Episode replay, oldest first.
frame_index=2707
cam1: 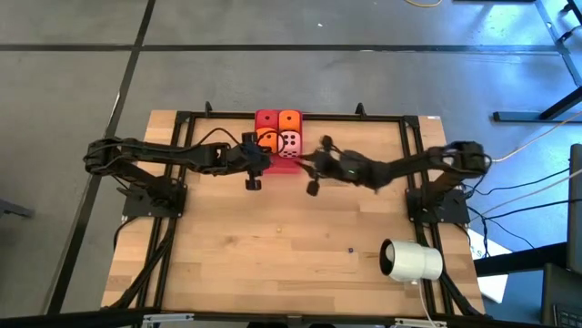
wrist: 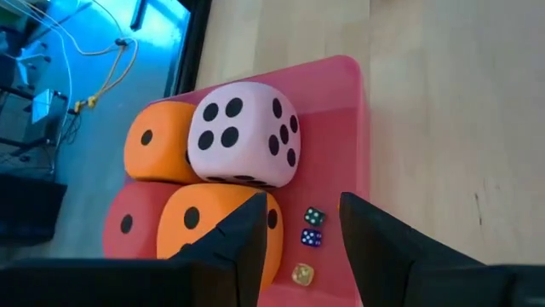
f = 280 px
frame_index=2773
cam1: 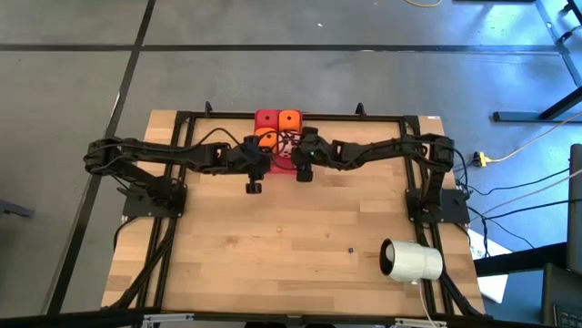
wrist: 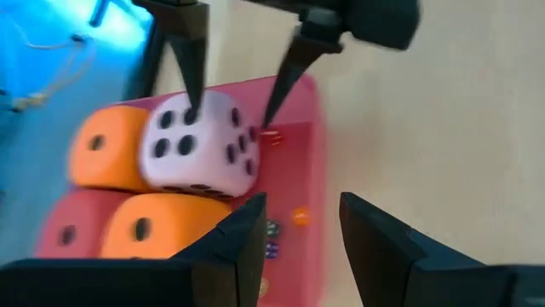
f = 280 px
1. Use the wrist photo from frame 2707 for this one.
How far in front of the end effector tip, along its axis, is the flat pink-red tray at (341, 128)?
15.8 centimetres along the approach axis.
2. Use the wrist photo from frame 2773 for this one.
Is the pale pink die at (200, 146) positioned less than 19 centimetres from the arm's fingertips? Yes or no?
yes
